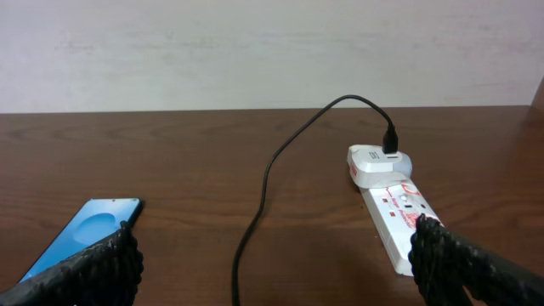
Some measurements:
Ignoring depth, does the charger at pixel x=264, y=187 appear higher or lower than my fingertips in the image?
Higher.
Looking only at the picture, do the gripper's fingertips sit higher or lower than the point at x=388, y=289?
Higher.
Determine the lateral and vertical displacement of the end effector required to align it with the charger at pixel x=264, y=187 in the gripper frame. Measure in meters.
Left 0.008 m, down 0.119 m.
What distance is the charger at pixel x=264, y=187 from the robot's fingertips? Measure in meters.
Roughly 0.262 m.
